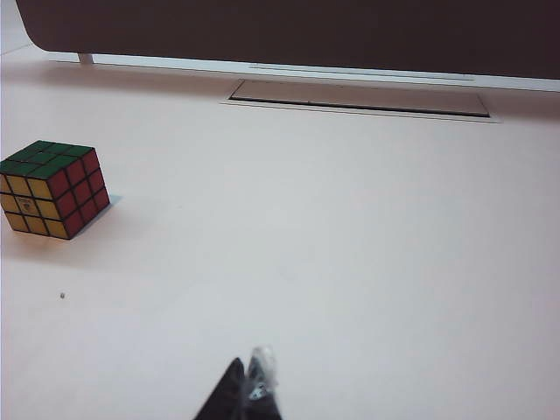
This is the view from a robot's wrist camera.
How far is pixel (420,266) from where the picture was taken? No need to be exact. 0.31m.
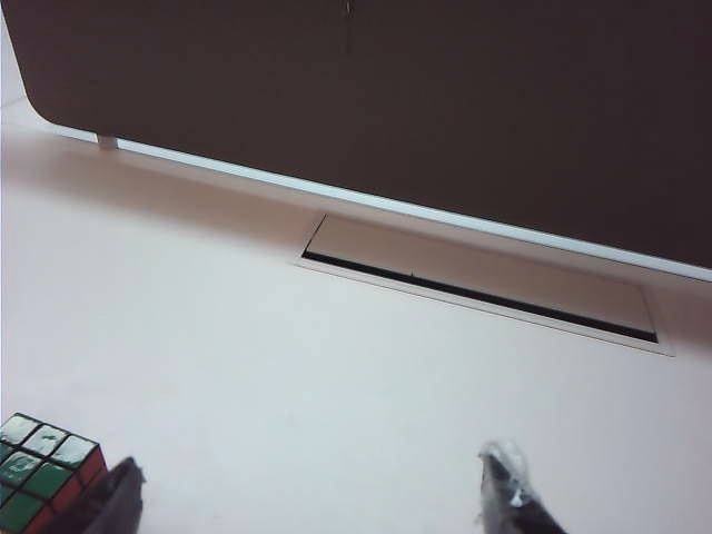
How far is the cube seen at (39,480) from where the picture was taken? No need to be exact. 0.27m.
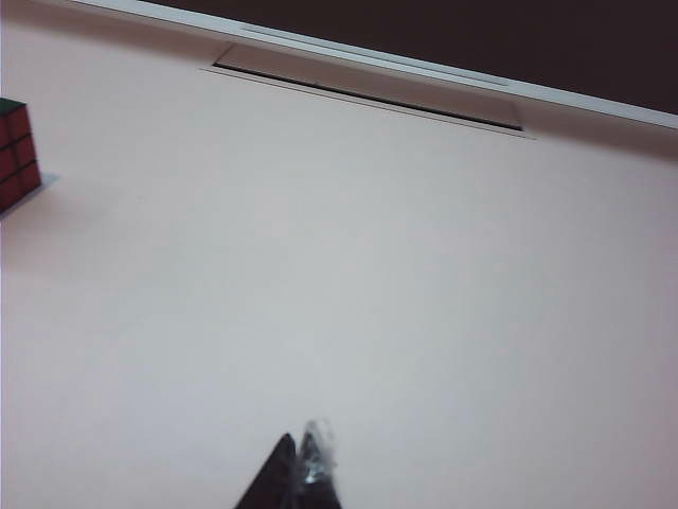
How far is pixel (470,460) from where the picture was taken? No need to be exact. 0.22m.
